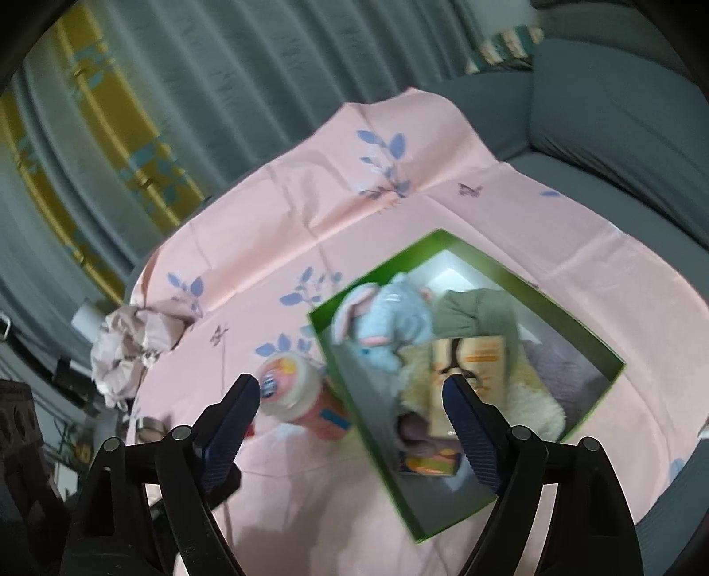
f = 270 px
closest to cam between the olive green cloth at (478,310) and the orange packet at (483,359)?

the orange packet

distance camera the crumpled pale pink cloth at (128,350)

about 54.1 cm

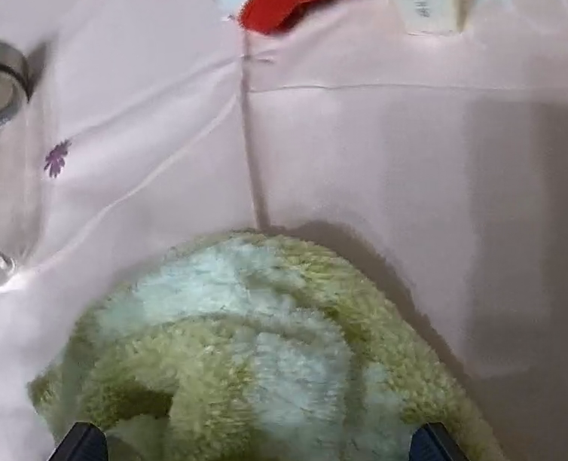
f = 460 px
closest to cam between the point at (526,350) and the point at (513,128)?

the point at (526,350)

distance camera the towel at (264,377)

about 10.6 cm

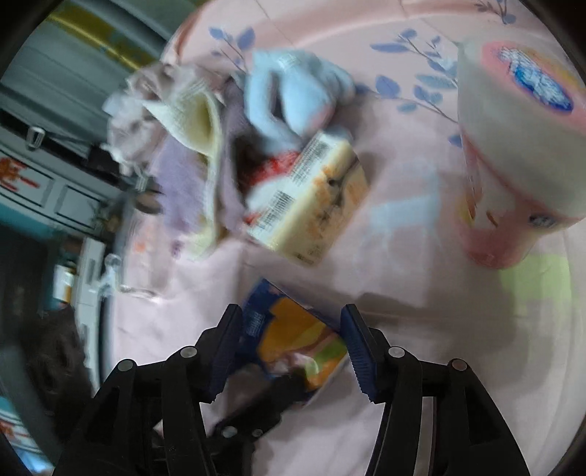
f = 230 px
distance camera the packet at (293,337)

about 11.0 cm

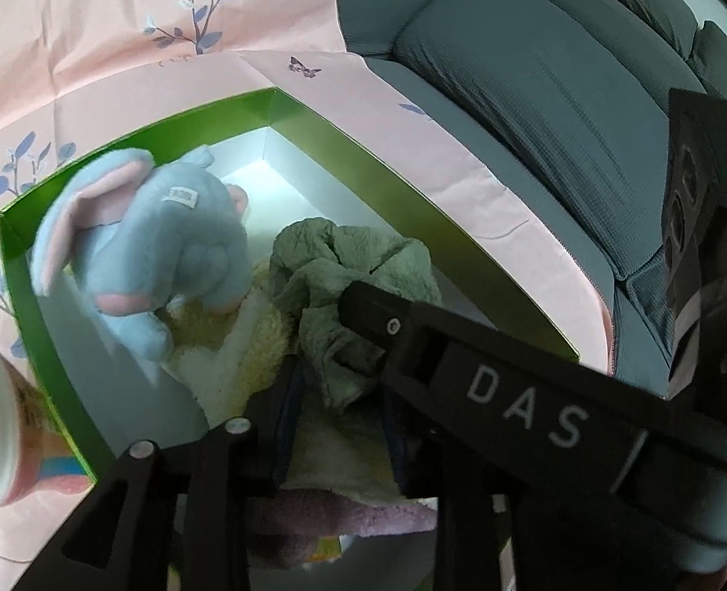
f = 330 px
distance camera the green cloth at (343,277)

about 12.6 cm

